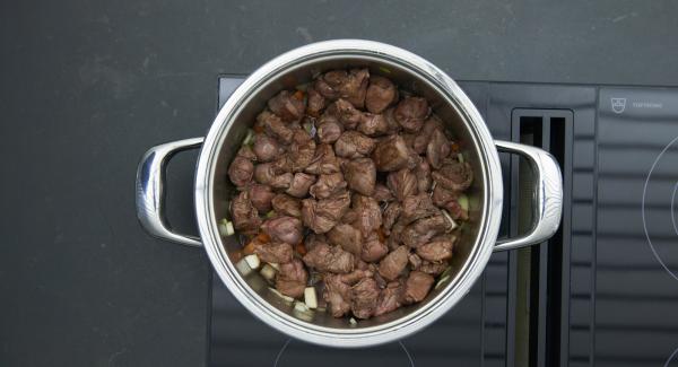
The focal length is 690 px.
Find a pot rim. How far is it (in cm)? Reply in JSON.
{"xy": [396, 324], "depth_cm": 57.8}
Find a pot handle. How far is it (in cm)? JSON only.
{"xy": [540, 198], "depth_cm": 58.9}
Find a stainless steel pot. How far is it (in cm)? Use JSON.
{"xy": [449, 114], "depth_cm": 60.4}
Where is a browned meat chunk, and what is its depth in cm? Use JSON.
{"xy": [329, 259], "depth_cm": 62.3}
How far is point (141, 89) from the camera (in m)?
0.757
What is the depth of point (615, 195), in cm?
69.5
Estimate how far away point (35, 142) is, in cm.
76.5
